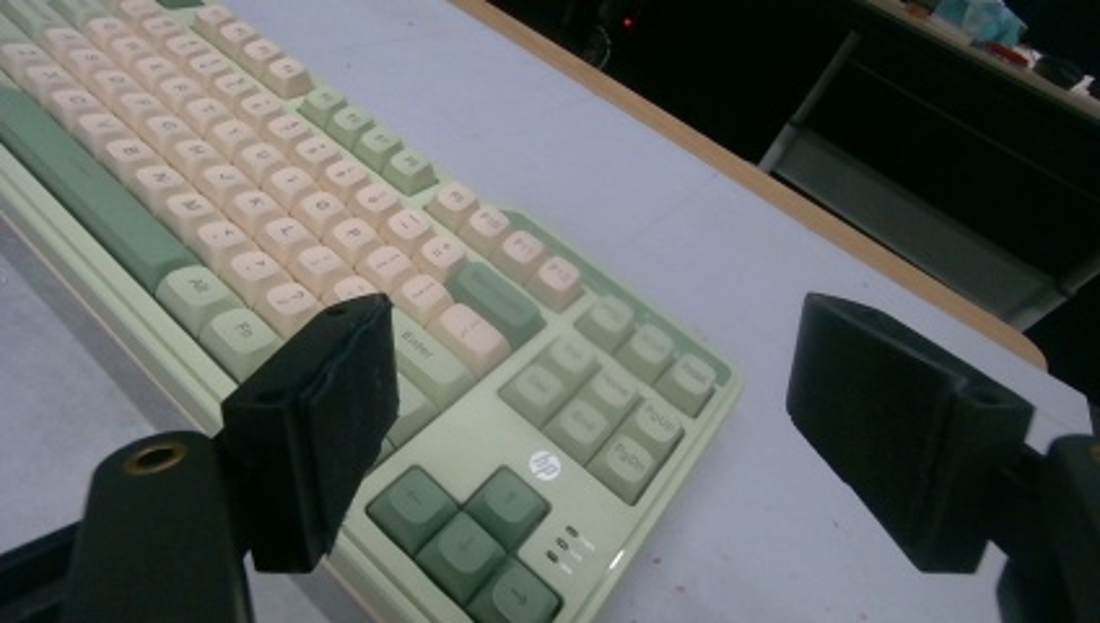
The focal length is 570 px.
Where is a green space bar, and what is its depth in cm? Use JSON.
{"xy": [81, 185], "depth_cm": 19.4}
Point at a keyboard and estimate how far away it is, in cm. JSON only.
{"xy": [227, 203], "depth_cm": 21.1}
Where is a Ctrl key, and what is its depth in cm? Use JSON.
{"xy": [239, 338], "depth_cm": 17.2}
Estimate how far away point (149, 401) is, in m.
0.18
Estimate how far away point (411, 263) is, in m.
0.21
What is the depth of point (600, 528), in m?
0.17
